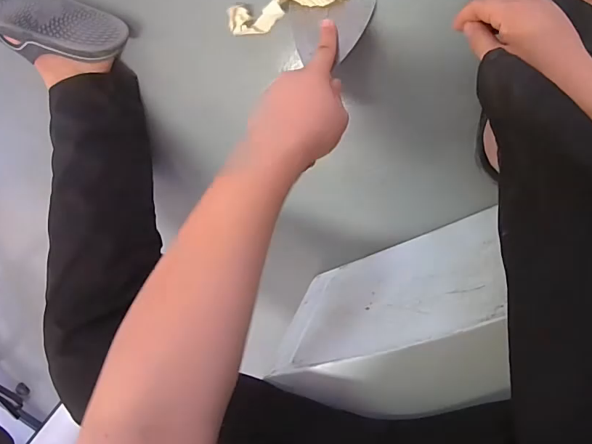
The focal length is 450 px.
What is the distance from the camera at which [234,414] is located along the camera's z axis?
48.8cm

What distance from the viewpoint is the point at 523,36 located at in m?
0.279

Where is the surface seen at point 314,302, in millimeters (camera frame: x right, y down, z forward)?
(25, 110, 607)

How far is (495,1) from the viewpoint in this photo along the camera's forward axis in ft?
0.961

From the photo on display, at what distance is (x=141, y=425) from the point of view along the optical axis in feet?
0.812

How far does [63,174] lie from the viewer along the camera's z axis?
1.776 ft

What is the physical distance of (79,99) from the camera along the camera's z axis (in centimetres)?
53.6

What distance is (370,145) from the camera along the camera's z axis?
52.4 centimetres

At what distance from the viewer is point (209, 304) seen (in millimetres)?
293

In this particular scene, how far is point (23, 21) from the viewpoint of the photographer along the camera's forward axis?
1.613ft
